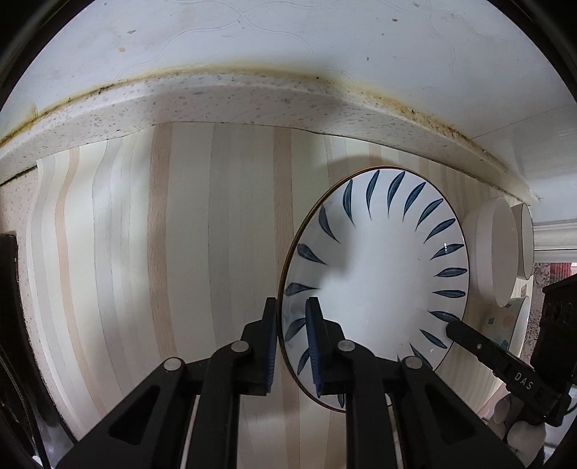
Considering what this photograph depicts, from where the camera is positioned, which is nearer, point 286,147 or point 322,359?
point 322,359

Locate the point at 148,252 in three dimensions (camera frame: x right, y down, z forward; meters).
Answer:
(-0.110, 0.006, 0.144)

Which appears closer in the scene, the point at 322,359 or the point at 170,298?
the point at 322,359

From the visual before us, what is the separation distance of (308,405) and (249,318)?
0.366 ft

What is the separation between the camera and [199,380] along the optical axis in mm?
62

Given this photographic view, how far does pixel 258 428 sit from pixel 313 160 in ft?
0.844

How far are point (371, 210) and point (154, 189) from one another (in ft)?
0.547

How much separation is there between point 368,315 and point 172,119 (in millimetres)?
231

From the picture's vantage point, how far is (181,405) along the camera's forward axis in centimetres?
5.2

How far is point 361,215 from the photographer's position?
155mm

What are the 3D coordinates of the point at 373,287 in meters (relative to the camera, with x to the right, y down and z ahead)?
(0.065, 0.035, 0.170)

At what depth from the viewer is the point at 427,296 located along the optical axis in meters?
0.175

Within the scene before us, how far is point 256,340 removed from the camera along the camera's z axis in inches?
3.20

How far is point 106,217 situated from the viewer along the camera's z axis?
0.134 meters

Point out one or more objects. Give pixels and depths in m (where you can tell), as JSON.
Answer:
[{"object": "striped counter mat", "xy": [162, 253], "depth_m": 0.147}, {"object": "speckled counter ledge", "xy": [252, 105]}]

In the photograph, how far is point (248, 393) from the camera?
64mm

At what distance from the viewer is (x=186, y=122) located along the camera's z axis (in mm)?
151
